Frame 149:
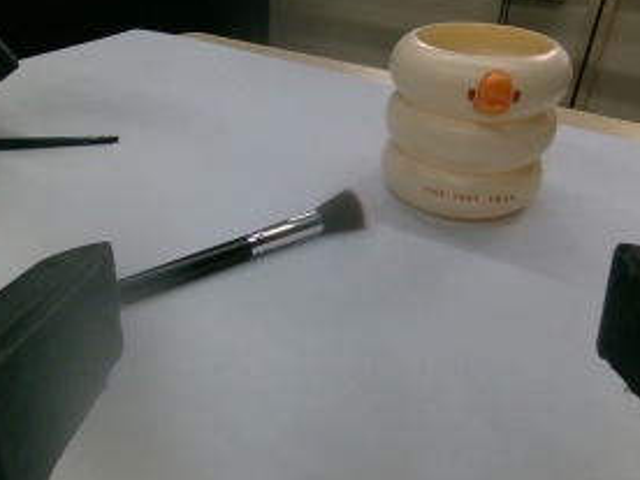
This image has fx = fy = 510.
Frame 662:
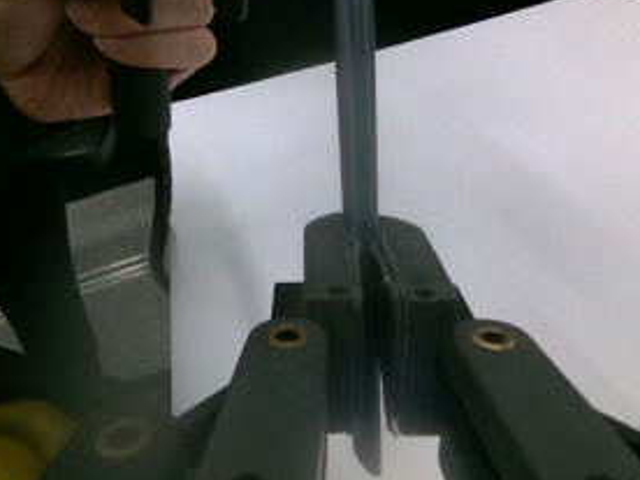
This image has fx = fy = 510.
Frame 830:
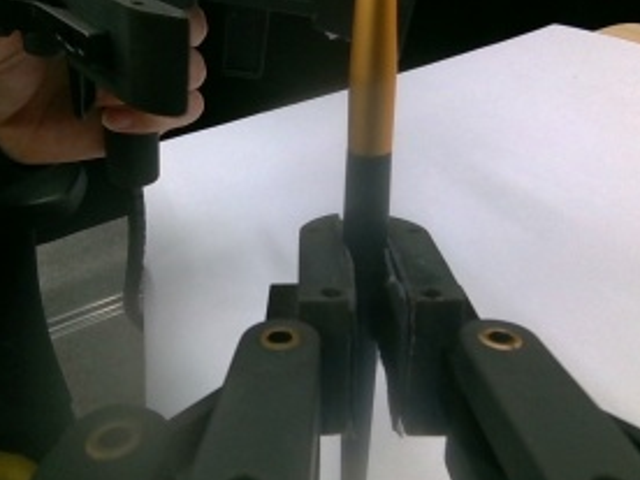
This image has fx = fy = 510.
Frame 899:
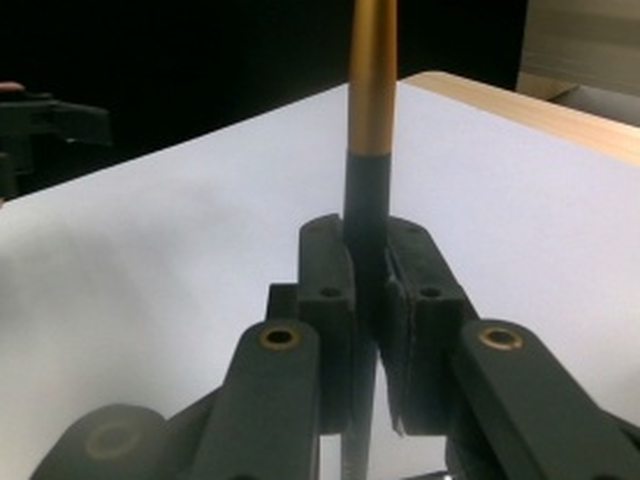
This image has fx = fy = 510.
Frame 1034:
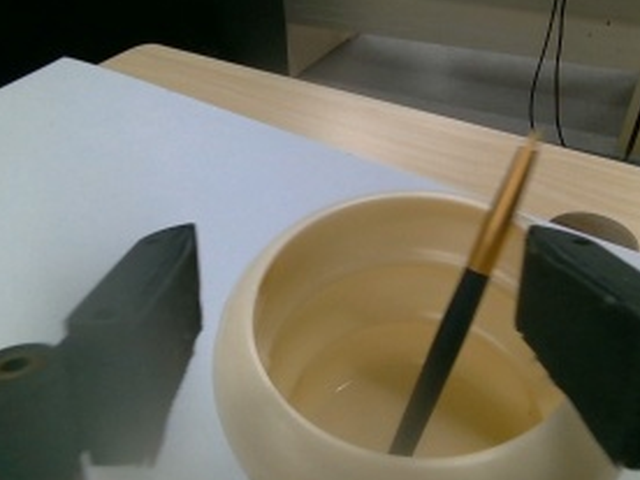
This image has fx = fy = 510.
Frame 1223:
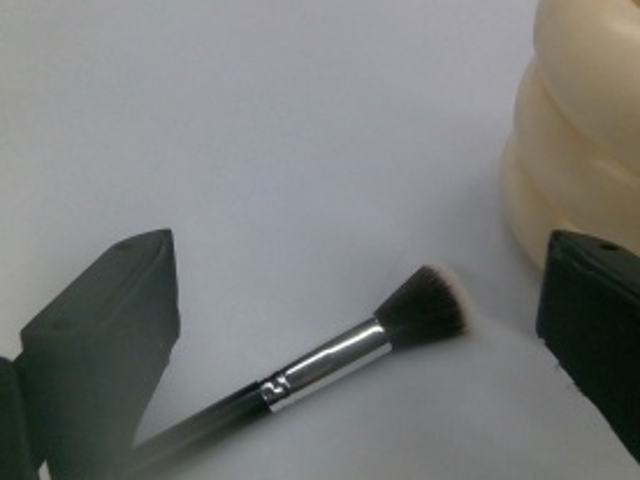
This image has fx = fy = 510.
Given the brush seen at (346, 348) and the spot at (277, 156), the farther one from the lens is the spot at (277, 156).
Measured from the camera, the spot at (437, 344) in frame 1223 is 17.9 cm away.
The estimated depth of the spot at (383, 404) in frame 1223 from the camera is 17.1 cm.
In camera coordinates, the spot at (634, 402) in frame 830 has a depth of 21.1 cm.
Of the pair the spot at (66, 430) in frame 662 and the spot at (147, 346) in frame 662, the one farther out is the spot at (147, 346) in frame 662.
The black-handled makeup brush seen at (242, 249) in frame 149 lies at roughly 27.3 cm from the camera.
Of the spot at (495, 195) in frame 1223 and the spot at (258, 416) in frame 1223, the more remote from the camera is the spot at (495, 195) in frame 1223.
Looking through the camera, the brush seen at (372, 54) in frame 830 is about 8.0 cm away.
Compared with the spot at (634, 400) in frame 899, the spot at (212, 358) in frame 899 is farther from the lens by 6.1 cm.
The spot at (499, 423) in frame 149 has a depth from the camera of 19.9 cm.
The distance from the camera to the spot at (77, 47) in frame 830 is 11.8 cm.
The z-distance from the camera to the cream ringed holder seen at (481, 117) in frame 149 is 26.7 cm.
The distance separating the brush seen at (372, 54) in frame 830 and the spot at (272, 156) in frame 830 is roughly 37.6 cm.
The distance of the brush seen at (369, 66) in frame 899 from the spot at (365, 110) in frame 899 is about 0.7 cm.
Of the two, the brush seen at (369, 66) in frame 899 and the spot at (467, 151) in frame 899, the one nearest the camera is the brush seen at (369, 66) in frame 899.
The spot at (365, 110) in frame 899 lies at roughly 8.4 cm from the camera.
